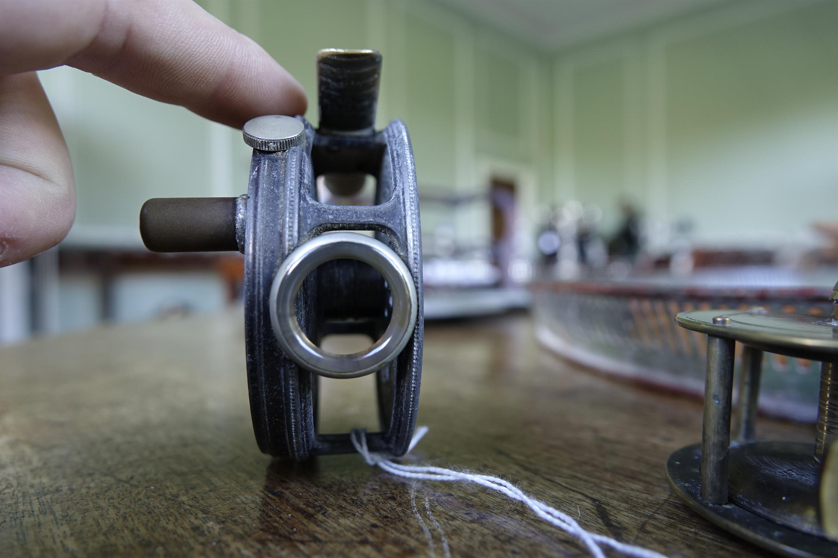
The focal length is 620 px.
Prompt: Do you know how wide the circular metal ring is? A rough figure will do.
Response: 30 mm

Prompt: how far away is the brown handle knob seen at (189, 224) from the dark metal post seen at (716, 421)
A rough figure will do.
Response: 122 mm

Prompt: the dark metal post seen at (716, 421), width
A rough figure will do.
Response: 5 mm

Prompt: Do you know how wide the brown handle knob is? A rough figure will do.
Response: 12 mm

